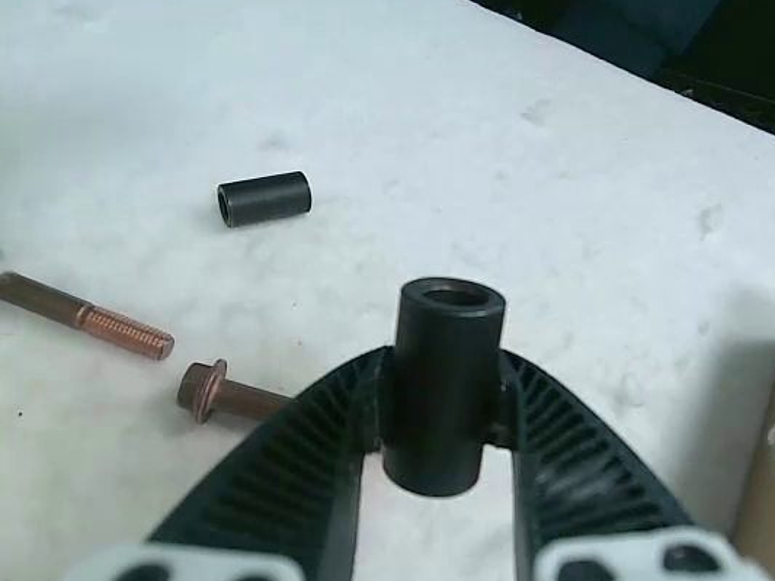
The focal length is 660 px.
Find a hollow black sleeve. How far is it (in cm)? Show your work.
Location: (445, 382)
Endpoints: (415, 491), (463, 282)
Size in pixels = √((463 − 415)² + (491 − 282)²) = 214 px
Physical size ≈ 4.2 cm
Distance from the camera = focal length × physical size ÷ size in pixels = 660 × 4.2 ÷ 214 = 13.0 cm
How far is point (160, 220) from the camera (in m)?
0.265
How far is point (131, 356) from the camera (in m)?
0.220
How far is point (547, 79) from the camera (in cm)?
40.0
